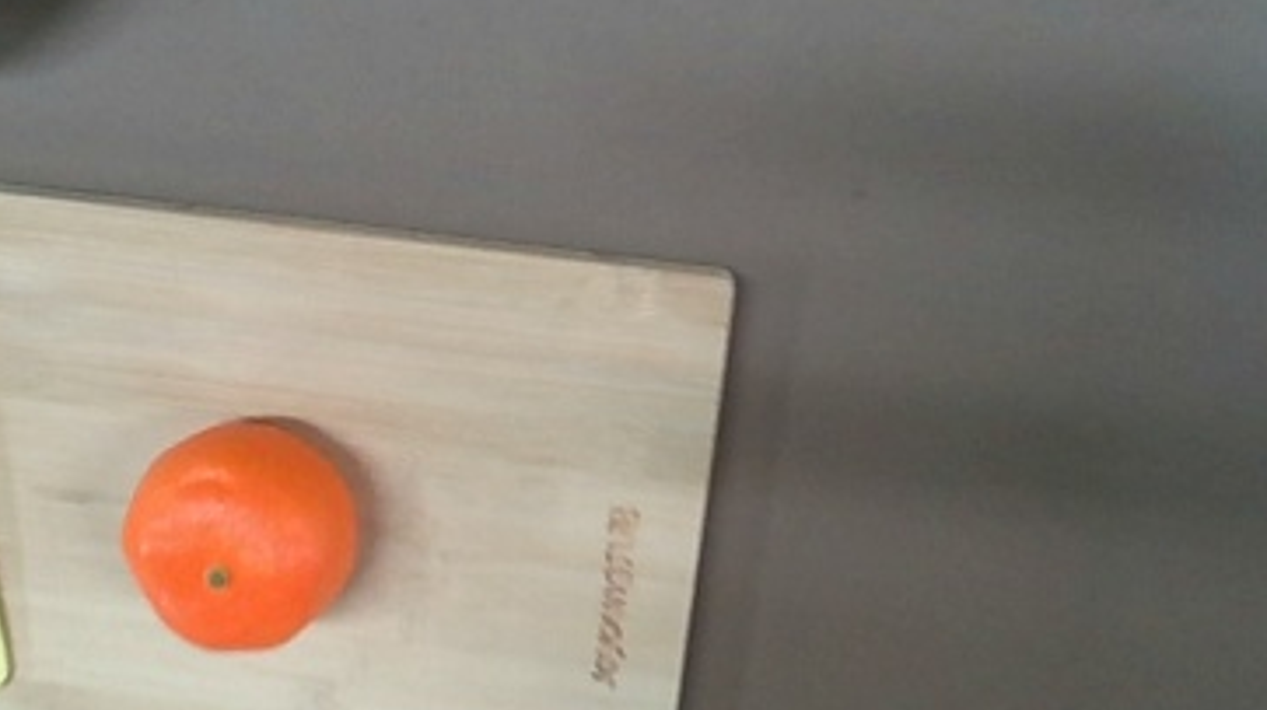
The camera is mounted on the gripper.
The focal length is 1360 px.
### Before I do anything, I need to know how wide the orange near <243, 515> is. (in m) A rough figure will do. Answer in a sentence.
From the image, the width of the orange near <243, 515> is estimated at 0.07 m.

